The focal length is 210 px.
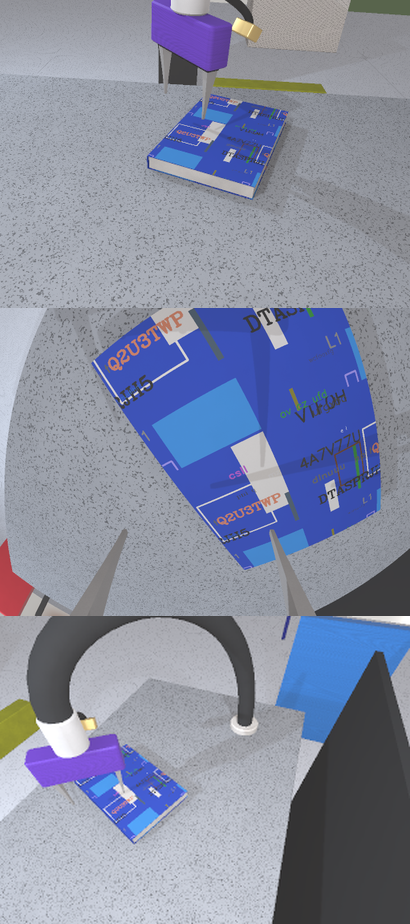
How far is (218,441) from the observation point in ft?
0.48

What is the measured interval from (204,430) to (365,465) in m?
0.14

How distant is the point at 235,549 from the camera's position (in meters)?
0.20

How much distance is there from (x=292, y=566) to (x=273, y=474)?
7.11 inches

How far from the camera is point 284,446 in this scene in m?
0.15

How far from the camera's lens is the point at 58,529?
0.810ft

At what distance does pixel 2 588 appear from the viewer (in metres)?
0.65

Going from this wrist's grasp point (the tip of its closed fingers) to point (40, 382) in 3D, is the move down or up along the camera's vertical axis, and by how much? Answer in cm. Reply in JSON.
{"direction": "up", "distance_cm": 12.5}

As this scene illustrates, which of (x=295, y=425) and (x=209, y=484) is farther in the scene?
(x=209, y=484)

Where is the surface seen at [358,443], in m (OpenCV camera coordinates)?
(0.125, -0.015, 0.141)

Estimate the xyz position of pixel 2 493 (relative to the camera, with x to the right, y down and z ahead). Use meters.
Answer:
(-1.768, 0.271, 1.248)

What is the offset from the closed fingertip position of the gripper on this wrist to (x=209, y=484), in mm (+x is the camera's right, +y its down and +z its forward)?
(9, -32, 22)

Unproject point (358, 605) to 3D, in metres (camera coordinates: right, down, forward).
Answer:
(0.378, 0.356, 0.345)

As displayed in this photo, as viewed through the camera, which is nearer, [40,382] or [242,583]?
[40,382]

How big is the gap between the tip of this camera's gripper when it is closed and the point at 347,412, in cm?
14.1

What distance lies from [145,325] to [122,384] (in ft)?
0.14

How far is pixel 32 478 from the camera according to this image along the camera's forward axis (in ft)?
0.67

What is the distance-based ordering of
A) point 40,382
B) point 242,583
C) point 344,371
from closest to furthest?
point 344,371 → point 40,382 → point 242,583

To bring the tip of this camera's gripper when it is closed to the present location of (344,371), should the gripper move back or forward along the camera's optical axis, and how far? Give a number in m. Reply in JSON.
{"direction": "back", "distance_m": 0.026}

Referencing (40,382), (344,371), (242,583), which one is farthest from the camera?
(242,583)

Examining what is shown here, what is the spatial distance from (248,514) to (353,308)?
201mm

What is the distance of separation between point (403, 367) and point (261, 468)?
0.579 feet

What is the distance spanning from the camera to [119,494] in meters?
0.21

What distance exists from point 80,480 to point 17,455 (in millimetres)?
100

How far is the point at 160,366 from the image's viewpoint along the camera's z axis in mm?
124

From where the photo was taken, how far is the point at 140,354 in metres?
0.12

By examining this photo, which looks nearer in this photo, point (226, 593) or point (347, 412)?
point (347, 412)
